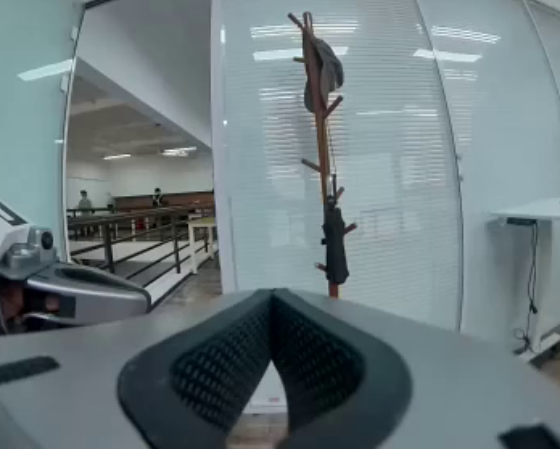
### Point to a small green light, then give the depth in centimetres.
I can't see the small green light here.

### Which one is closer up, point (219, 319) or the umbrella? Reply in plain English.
Point (219, 319), it seems.

